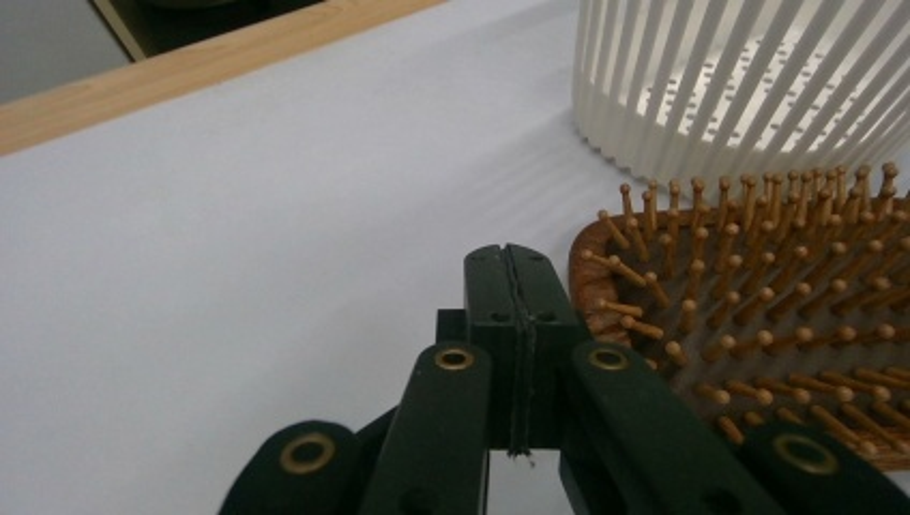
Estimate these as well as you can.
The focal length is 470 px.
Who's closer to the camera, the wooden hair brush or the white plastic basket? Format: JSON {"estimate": "wooden hair brush"}
